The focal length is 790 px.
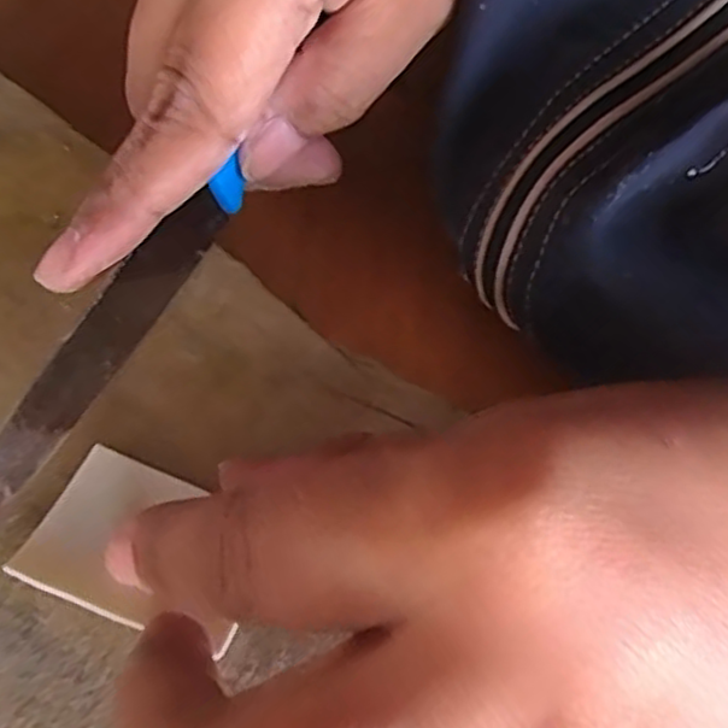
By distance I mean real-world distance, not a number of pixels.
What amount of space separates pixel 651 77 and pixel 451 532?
0.383 ft

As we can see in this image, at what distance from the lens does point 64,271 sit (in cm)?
15.2

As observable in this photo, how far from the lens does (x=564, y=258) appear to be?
0.157m

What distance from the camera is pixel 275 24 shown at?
14.4 cm

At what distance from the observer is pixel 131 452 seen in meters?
0.168

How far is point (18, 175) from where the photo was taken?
7.85 inches

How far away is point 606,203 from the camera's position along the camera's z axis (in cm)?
14.8

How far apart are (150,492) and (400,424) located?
2.05 inches

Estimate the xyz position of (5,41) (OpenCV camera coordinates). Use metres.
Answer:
(-0.111, -0.101, 0.241)

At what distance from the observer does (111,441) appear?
0.168 meters

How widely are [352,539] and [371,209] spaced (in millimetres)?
114

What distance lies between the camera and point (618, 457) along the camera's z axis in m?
0.100

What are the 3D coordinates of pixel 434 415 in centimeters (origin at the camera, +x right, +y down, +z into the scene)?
(1.6, 1.0, 17.5)

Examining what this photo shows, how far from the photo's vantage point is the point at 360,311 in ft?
0.669

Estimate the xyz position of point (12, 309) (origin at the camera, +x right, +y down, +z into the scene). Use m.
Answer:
(-0.078, -0.013, 0.184)
